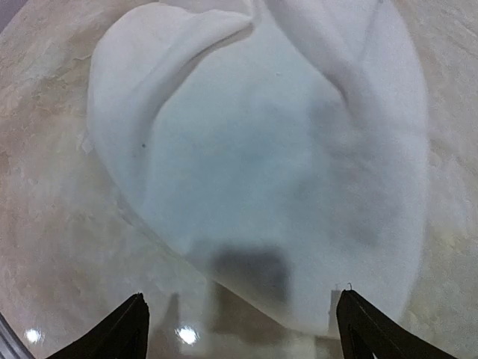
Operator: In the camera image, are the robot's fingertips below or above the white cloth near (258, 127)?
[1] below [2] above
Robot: [1] below
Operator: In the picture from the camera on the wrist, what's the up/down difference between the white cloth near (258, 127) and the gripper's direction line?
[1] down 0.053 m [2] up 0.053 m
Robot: [2] up 0.053 m
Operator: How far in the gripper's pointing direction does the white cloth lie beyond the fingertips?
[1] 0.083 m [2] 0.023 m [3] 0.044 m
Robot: [1] 0.083 m
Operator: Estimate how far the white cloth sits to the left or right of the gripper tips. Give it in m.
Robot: Right 0.010 m.
